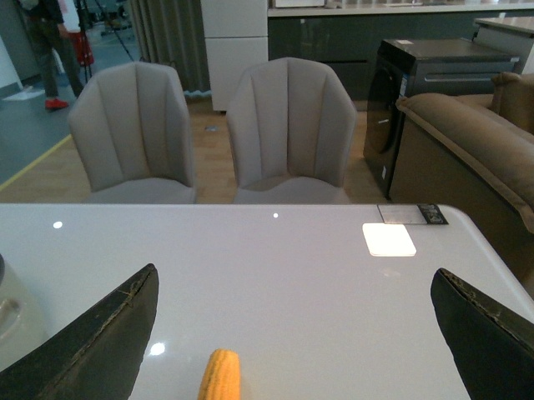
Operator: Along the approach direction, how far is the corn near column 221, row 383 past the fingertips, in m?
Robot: About 0.137 m.
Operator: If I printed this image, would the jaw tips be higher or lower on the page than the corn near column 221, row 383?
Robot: In the image, the jaw tips appear higher than the corn near column 221, row 383.
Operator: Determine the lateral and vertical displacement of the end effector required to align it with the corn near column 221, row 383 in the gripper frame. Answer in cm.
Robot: Move 5.8 cm left and 27.9 cm down.
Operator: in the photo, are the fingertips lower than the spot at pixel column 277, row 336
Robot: No.
